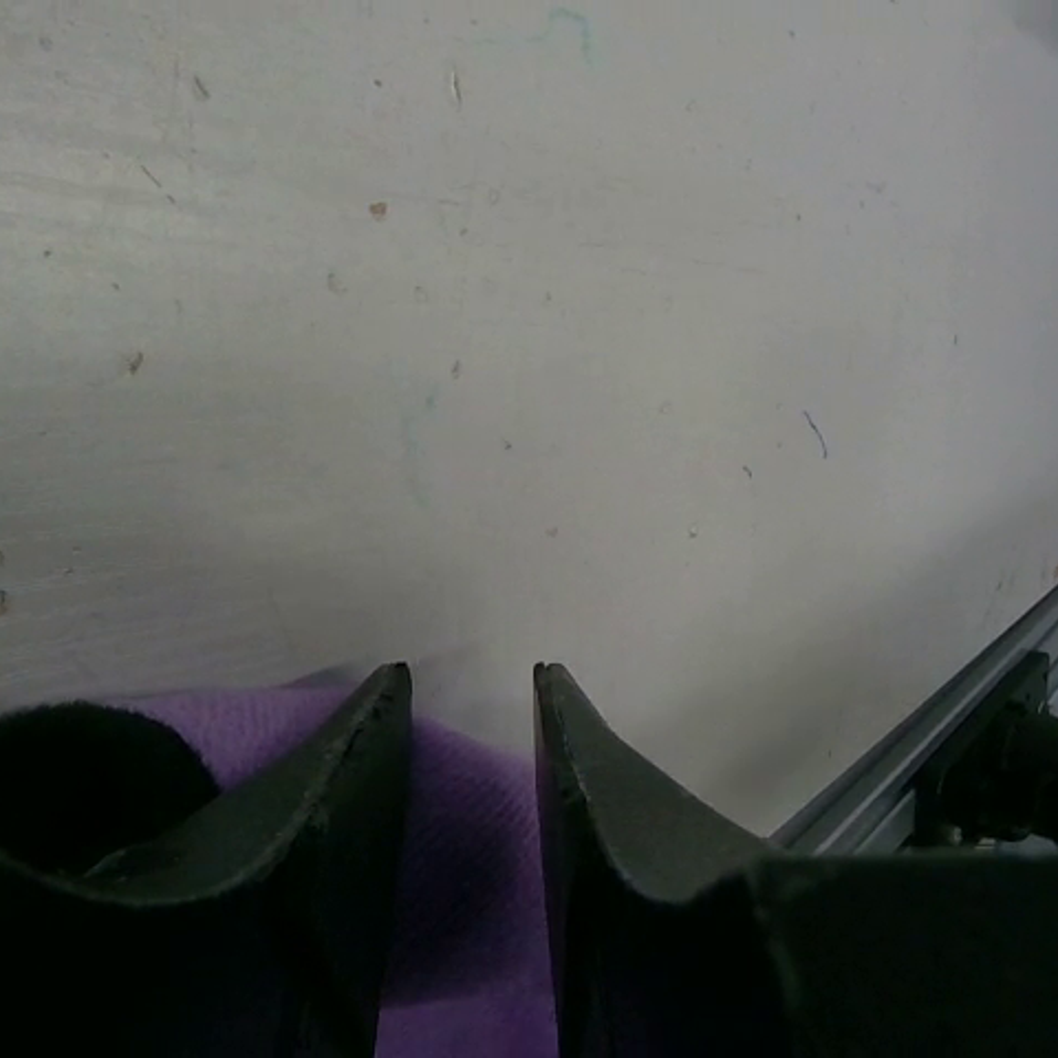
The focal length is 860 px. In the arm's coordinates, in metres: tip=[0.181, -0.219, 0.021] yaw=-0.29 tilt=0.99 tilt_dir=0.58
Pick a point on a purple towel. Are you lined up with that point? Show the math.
Purple towel: pixel (468, 990)
Where the gripper would land, going straight down: (404, 655)
Error right in the image ≈ 0.000 m
Error up in the image ≈ -0.060 m
Image right, in the arm's axes = (cos(yaw), sin(yaw)) = (cos(-0.29), sin(-0.29)) = (0.958, -0.286)
Image up, in the arm's axes = (-sin(yaw), cos(yaw)) = (0.286, 0.958)
Move = error right × image right + error up × image up = 0.000 × (0.958, -0.286) + (-0.060) × (0.286, 0.958) = (-0.017, -0.057) m
Target = tip + move = (0.181, -0.219) + (-0.017, -0.057) = (0.164, -0.276) m
Distance to move = √((-0.017)² + (-0.057)²) = 0.059 m
Lined up (within 0.02 m)? 0.059 ≥ 0.02, so no
